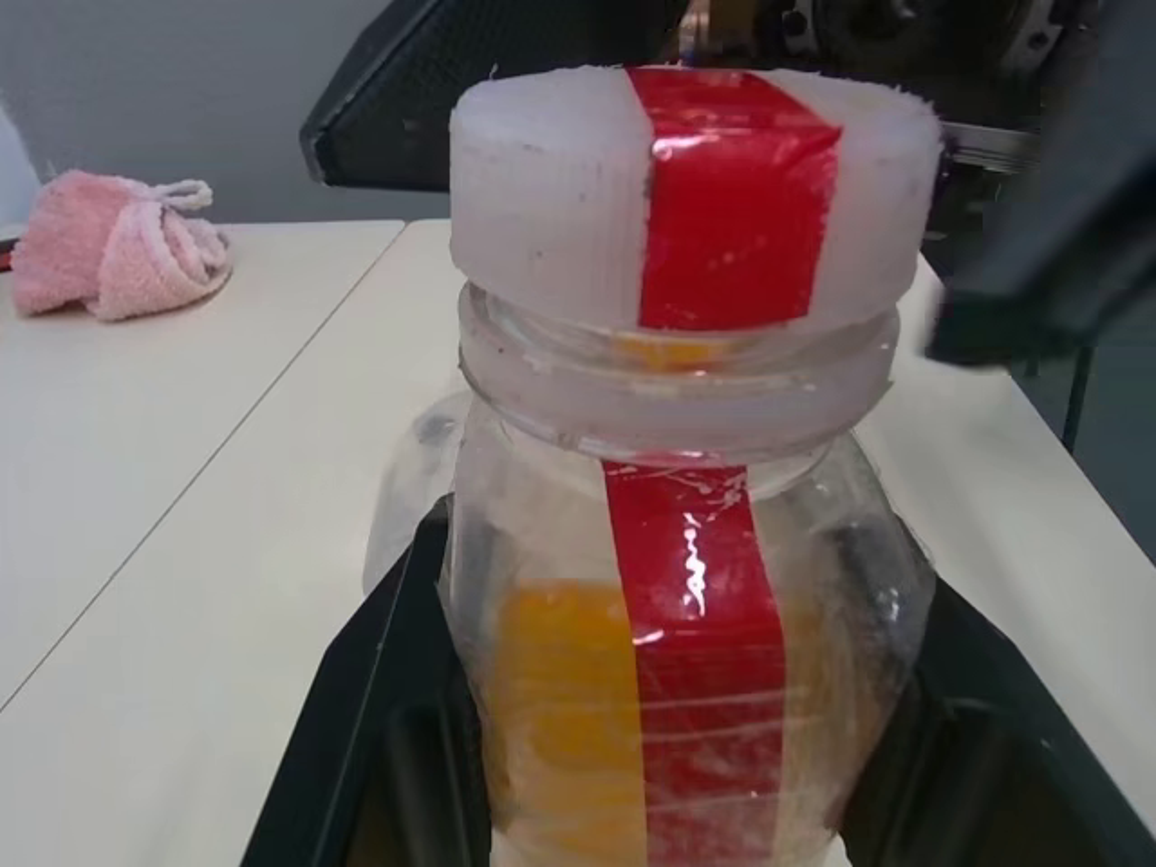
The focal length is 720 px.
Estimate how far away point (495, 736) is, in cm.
6.3
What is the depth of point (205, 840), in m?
0.197
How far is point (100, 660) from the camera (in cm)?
25.0
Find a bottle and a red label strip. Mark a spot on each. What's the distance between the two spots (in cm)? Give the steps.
Bottle: at (716, 703), depth ≈ 5.7 cm
Red label strip: at (696, 587), depth ≈ 5.7 cm
Difference in the image plane ≈ 1.0 cm
Depth difference = 5.7 - 5.7 = 0.0 cm
Total distance = √(difference in the image plane² + depth difference²) = √(1.0² + 0.0²) = 1.0 cm
